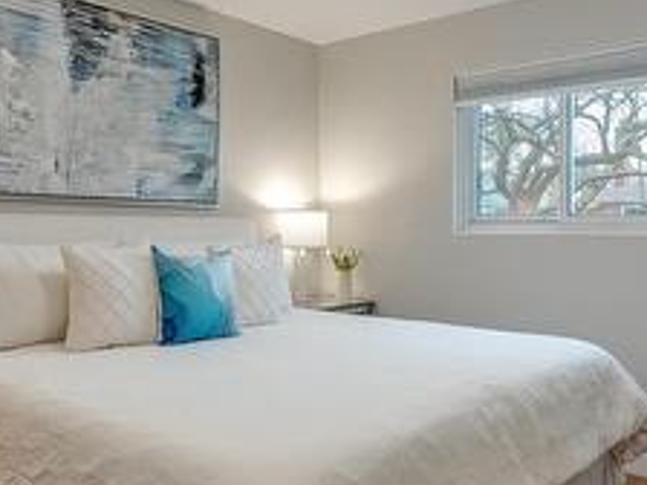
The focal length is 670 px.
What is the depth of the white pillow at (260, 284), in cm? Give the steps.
Edges: (261, 242), (261, 325)
Real span ~ 37.1 cm
Apparent span = 325 - 242 = 83 px
Distance from the camera = focal length * real span / apparent span = 670 * 37.1 / 83 = 299.5 cm
